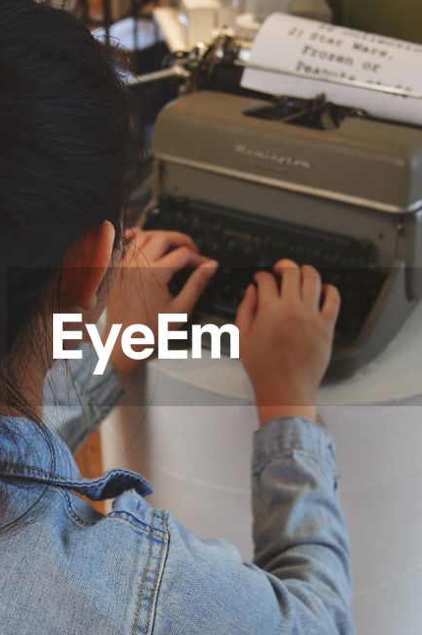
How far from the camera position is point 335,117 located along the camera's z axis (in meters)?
1.20

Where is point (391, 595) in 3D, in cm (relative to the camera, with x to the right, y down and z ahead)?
(23, 35, 126)

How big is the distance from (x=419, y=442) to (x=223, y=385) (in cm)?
24

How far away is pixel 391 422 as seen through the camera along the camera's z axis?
1101mm

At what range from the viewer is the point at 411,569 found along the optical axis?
1255 mm

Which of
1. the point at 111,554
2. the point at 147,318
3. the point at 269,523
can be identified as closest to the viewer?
the point at 111,554

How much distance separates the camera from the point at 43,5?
62cm

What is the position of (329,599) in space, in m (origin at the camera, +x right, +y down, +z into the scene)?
(0.09, 0.21, 0.72)

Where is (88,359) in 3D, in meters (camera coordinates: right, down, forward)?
(-0.13, 0.05, 1.07)

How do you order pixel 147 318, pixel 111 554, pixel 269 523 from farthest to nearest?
pixel 147 318 > pixel 269 523 > pixel 111 554

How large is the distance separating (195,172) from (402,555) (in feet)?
1.76

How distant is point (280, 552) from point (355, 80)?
0.64 meters

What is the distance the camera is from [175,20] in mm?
1958

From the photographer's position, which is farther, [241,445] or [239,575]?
[241,445]

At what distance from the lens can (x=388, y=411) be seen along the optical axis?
109cm

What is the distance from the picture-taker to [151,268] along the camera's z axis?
40.4 inches

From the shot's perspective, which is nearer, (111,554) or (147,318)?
(111,554)

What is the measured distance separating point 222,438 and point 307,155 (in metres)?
0.34

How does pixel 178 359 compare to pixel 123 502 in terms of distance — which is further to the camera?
pixel 178 359

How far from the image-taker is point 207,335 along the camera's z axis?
3.72 feet

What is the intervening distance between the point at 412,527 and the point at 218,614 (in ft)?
2.11

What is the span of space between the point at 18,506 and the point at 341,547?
0.30 metres

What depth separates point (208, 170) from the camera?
121 centimetres
